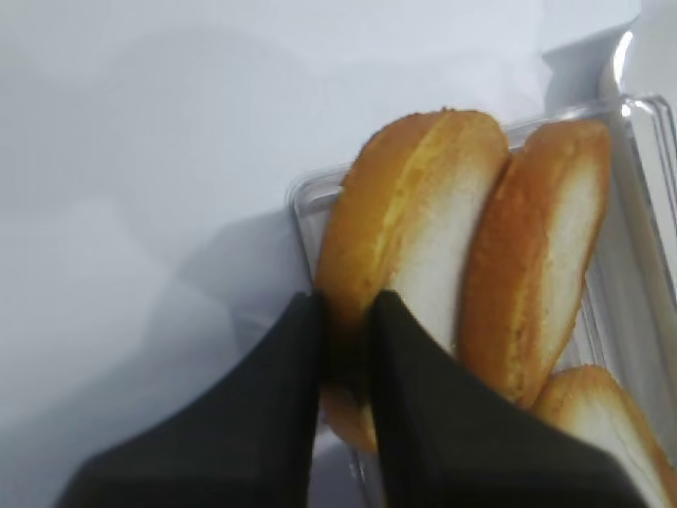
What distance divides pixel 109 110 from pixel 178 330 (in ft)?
0.293

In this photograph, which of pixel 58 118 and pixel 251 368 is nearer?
pixel 251 368

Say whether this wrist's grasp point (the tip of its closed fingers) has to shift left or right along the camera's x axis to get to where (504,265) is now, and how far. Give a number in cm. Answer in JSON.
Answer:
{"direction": "right", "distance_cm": 4.3}

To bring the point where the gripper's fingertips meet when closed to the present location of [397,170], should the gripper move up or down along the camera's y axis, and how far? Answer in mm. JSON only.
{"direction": "up", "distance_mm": 42}

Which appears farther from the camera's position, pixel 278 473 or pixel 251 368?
pixel 251 368

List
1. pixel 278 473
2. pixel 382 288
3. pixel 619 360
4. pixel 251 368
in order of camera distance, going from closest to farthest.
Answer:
pixel 278 473 → pixel 251 368 → pixel 382 288 → pixel 619 360

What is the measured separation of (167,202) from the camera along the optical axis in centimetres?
20.4

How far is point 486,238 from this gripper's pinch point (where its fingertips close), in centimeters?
5.3

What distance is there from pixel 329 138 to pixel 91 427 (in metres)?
0.148

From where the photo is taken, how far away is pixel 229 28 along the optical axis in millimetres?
202

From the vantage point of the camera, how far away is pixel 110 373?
20.5 cm

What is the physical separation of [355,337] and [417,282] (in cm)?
2.4

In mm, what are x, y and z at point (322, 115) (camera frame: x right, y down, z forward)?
(-7, -46, 209)

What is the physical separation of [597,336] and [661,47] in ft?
0.416

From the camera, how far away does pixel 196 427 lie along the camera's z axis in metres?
0.066

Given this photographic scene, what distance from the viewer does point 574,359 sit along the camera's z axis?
0.226 m

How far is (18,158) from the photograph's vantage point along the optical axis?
196mm

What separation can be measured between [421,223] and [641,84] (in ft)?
0.514

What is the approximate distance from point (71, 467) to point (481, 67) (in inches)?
9.05

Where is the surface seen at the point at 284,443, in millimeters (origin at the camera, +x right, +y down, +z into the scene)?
(-7, 25, 61)

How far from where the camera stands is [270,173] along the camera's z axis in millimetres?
207

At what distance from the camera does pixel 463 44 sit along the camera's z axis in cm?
21.4

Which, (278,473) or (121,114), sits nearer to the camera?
(278,473)

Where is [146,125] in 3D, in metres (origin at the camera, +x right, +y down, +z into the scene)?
(-0.074, -0.040, 0.201)

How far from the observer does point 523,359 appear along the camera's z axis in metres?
0.140

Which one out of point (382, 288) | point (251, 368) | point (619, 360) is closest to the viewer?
point (251, 368)

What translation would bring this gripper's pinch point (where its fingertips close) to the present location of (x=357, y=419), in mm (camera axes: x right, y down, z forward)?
(3, 17, 3)
